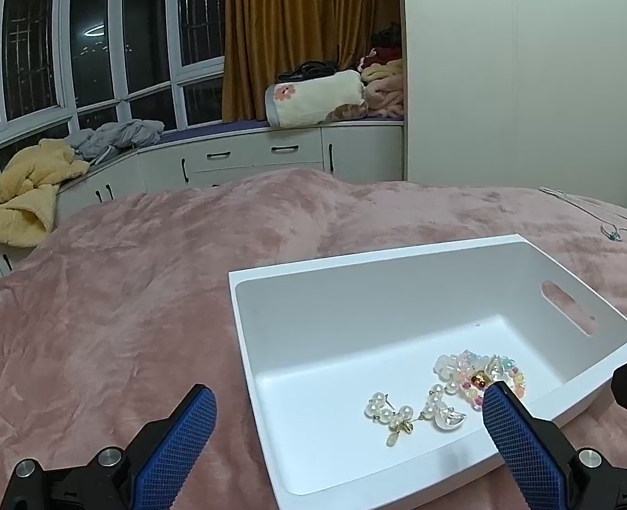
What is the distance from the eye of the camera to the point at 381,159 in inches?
59.37

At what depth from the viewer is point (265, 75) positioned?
1.81m

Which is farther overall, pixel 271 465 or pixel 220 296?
pixel 220 296

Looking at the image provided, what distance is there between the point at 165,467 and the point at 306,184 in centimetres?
57.7

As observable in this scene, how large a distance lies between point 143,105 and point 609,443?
2.90 m

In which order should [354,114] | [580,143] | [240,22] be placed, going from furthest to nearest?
[240,22] → [354,114] → [580,143]

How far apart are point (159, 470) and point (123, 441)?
185 millimetres

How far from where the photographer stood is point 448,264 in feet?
0.93

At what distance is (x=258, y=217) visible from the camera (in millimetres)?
484

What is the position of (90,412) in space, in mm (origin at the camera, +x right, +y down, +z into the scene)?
(-207, 133, 238)

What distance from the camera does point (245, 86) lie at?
1.89 m

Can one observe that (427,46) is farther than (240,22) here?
No

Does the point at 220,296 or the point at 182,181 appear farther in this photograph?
the point at 182,181

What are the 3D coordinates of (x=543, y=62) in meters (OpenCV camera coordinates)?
(0.808, -0.744, 0.896)

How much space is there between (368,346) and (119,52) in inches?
112.26

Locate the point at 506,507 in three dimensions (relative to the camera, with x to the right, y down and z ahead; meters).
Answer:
(0.132, 0.174, 0.161)

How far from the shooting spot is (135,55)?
2045 millimetres

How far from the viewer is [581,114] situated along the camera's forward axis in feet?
3.13

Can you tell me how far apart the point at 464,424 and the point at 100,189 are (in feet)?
5.84

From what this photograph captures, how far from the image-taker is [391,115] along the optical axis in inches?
57.26

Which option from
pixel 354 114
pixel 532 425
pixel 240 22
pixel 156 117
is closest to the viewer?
pixel 532 425

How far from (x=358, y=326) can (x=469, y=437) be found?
167 mm

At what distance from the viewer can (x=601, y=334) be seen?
212 millimetres
